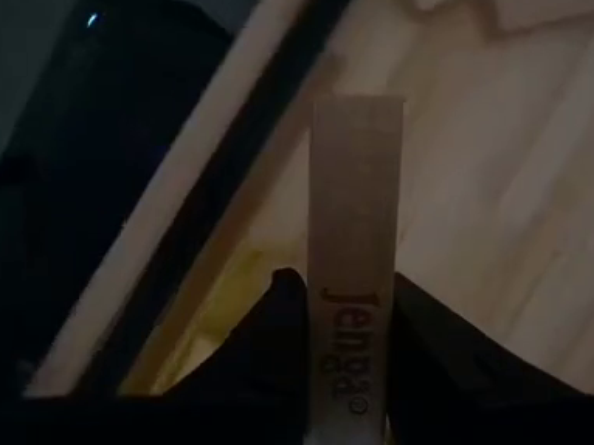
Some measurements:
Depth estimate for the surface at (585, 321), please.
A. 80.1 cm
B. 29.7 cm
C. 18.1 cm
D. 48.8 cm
B
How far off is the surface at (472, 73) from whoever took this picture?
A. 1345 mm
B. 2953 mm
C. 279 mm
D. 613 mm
C
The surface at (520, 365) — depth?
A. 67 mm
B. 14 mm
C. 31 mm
A
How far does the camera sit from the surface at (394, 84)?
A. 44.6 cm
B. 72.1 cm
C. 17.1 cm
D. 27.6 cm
D
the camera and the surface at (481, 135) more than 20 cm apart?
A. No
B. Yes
B
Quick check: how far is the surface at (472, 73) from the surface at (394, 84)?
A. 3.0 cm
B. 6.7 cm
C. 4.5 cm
C
